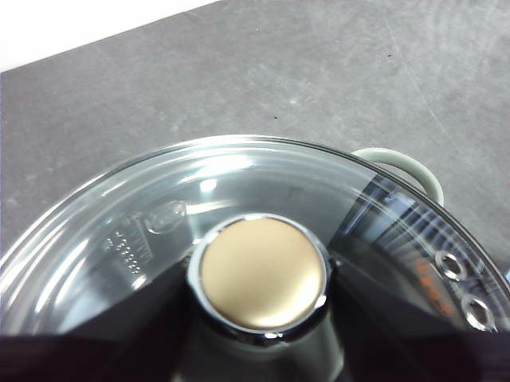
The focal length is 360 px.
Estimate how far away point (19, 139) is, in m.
0.412
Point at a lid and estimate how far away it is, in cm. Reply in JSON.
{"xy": [135, 223], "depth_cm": 17.6}
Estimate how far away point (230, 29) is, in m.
0.564
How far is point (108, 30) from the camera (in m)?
0.543
